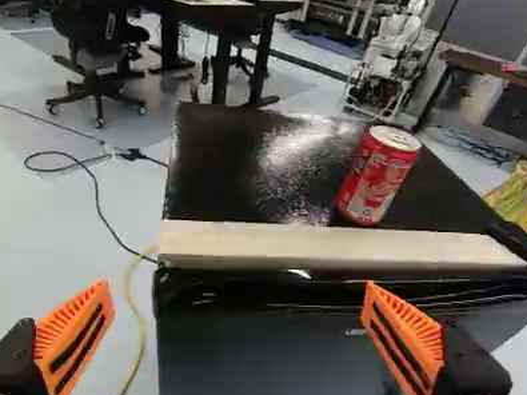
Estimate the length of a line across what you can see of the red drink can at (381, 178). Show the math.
Physical size: about 5.7 cm
Edge pixels: (352, 161), (398, 188)
Size in pixels = sqrt((398 - 352)^2 + (188 - 161)^2) = 53 px
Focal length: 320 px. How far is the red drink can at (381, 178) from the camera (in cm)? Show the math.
Distance = focal length * physical size / size in pixels = 320 * 5.7 / 53 = 34.4 cm
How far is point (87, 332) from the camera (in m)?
0.15
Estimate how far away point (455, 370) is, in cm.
11.5
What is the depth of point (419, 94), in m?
2.96
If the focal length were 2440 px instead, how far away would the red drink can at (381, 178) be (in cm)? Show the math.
Distance = focal length * physical size / size in pixels = 2440 * 5.7 / 53 = 262.4 cm
